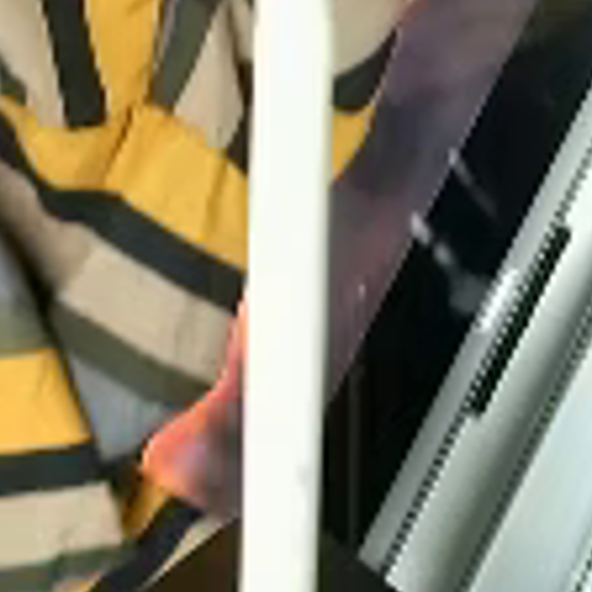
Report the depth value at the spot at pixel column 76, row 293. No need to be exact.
45 cm
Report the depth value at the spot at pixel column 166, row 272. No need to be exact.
45 cm
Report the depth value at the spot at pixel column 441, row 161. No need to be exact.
50 cm
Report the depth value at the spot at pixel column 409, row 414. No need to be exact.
47 cm
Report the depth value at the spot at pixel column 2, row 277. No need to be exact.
44 cm
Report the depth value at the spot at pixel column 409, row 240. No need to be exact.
49 cm
